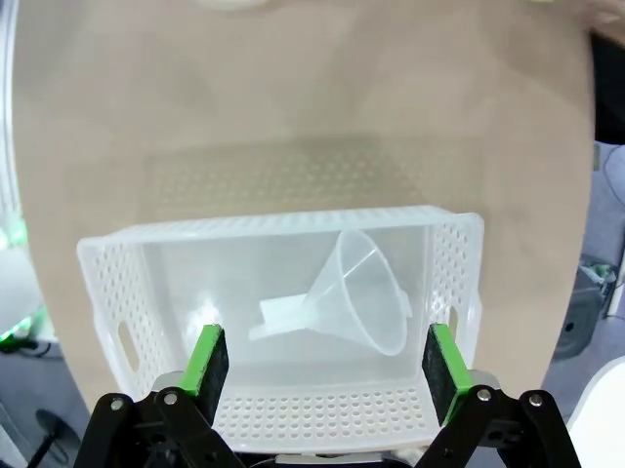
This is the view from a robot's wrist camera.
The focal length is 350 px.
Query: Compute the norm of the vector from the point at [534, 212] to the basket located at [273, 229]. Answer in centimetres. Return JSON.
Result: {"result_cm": 24.3}
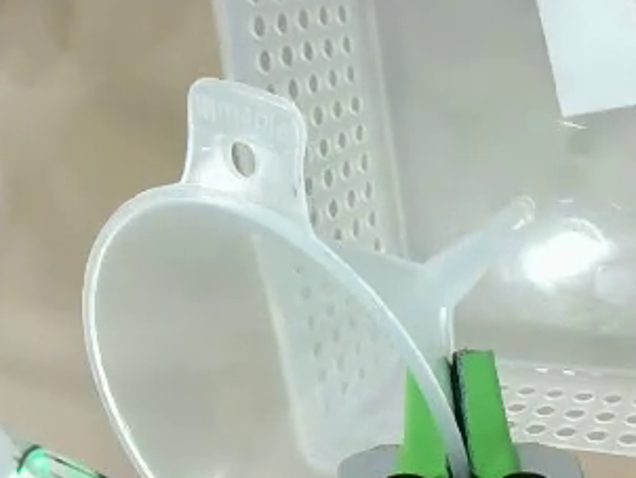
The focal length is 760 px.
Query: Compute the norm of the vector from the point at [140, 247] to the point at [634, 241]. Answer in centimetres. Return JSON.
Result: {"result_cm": 18.6}
